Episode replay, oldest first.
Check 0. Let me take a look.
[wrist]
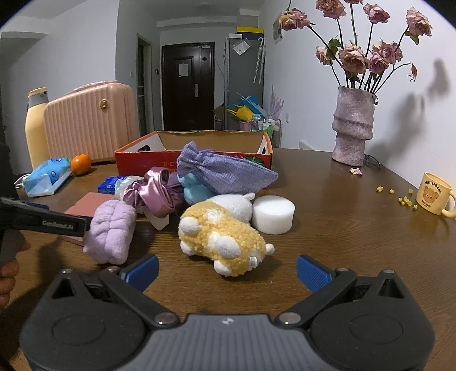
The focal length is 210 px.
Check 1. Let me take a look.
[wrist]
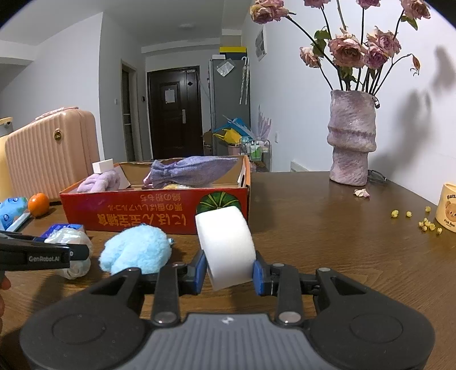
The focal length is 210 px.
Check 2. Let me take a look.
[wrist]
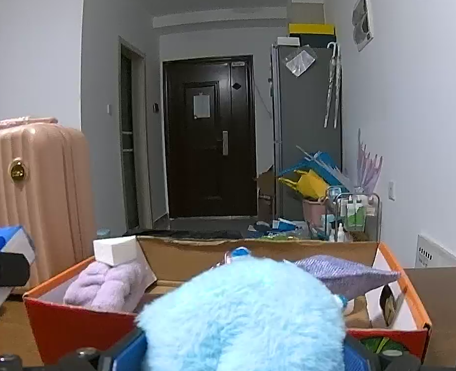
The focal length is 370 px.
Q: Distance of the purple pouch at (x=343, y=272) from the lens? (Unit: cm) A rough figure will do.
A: 25 cm.
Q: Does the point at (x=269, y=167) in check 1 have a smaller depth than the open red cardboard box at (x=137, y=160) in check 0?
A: Nope.
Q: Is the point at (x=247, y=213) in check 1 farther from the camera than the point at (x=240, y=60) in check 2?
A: Nope.
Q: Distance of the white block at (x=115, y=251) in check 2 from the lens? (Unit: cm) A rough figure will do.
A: 31 cm.
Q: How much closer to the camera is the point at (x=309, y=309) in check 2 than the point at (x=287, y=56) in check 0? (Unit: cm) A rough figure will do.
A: 142 cm.
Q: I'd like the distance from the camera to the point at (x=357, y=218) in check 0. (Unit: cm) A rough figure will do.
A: 32 cm.
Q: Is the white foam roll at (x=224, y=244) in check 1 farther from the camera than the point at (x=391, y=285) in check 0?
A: Yep.
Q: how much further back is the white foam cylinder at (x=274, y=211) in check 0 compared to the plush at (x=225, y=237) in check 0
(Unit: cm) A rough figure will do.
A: 8 cm.
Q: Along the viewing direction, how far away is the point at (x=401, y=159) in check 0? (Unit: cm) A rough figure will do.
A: 52 cm.
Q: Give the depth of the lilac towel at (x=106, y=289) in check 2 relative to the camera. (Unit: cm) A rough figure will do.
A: 28 cm.
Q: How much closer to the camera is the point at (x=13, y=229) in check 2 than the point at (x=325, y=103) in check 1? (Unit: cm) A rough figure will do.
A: 71 cm.
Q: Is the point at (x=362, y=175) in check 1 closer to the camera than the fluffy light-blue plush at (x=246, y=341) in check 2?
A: Nope.
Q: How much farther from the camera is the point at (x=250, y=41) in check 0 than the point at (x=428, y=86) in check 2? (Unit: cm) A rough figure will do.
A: 106 cm.
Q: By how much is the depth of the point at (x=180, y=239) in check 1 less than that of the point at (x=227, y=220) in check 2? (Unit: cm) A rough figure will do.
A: 436 cm.
